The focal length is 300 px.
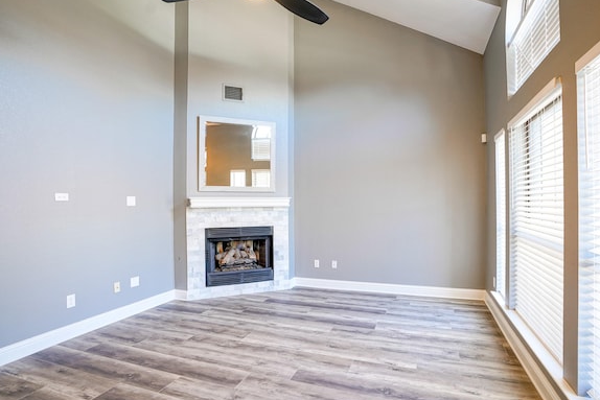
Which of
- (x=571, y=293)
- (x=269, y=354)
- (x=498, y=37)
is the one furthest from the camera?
(x=498, y=37)

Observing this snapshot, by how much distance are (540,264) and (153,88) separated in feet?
14.1

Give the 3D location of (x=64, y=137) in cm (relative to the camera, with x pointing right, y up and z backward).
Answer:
(-218, 58, -281)

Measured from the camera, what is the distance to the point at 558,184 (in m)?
1.90

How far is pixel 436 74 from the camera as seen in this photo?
399cm

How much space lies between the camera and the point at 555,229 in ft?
6.39

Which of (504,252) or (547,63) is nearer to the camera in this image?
(547,63)

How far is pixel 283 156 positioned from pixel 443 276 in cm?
272

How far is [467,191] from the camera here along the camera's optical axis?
12.9ft

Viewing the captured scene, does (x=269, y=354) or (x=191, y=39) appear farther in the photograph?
(x=191, y=39)

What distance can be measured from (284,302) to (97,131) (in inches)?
113

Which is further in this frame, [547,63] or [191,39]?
[191,39]

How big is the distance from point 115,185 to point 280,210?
81.4 inches

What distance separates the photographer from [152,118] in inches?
147

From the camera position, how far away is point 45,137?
267 centimetres

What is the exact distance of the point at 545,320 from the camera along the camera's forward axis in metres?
2.15

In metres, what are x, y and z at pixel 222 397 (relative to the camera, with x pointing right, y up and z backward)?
(-0.51, -1.30, -2.03)

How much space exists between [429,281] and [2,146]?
465 centimetres

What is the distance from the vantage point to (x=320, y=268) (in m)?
4.51

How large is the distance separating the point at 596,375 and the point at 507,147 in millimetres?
1986

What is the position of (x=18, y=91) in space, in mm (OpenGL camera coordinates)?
(-2312, 895, -2482)

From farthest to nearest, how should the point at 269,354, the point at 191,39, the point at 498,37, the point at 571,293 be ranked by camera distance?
1. the point at 191,39
2. the point at 498,37
3. the point at 269,354
4. the point at 571,293

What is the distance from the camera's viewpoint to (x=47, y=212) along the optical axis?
106 inches
